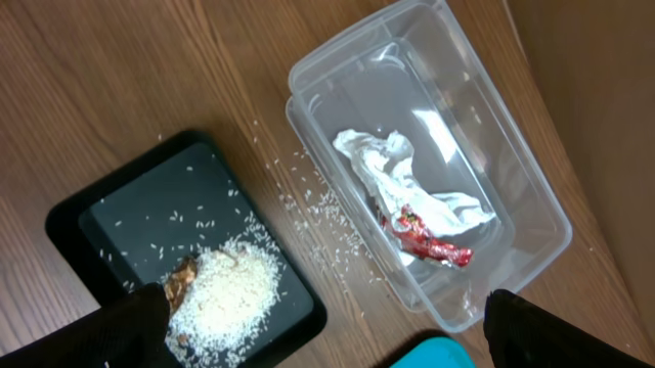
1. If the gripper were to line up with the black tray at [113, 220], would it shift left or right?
Left.
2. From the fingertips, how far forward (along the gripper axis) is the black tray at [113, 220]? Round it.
24 centimeters.
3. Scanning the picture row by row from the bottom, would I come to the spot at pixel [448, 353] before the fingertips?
Yes.
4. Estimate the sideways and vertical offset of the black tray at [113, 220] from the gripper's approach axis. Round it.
Left 24 centimeters, then down 13 centimeters.
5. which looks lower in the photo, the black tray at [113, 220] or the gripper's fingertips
The gripper's fingertips.
